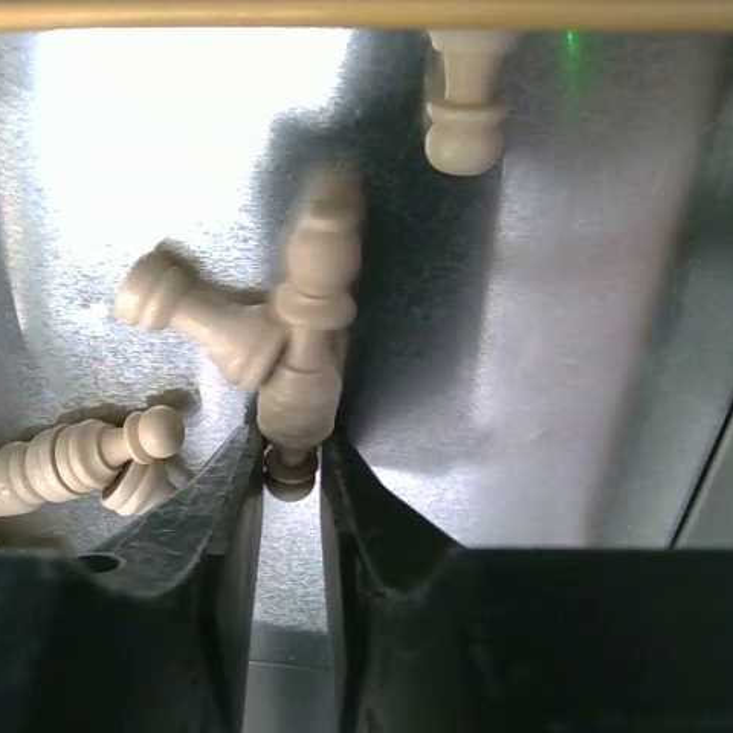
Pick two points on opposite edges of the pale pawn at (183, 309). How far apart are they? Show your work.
Physical size ≈ 3.2 cm
Edge pixels: (127, 277), (275, 361)
Apparent size = √((275 − 127)² + (361 − 277)²) = 170 px
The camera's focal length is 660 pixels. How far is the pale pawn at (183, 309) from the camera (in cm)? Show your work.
Depth = focal length × physical size ÷ apparent size = 660 × 3.2 ÷ 170 = 12.4 cm
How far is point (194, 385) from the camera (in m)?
0.15
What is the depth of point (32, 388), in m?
0.15
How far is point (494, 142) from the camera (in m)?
0.10
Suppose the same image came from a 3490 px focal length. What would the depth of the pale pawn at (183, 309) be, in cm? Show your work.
Depth = focal length × physical size ÷ apparent size = 3490 × 3.2 ÷ 170 = 65.7 cm
